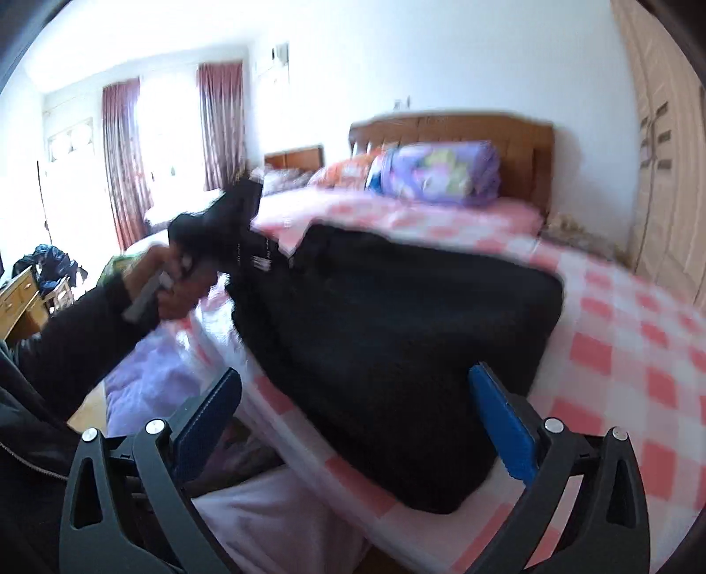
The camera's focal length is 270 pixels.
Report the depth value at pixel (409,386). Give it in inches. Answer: 5.2 in
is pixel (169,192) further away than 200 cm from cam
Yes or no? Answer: yes
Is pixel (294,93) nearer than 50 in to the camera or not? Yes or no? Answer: no
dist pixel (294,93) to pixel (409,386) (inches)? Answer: 143.8 in
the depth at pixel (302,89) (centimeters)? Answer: 254.8 cm
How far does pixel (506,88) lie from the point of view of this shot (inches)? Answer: 47.4 in
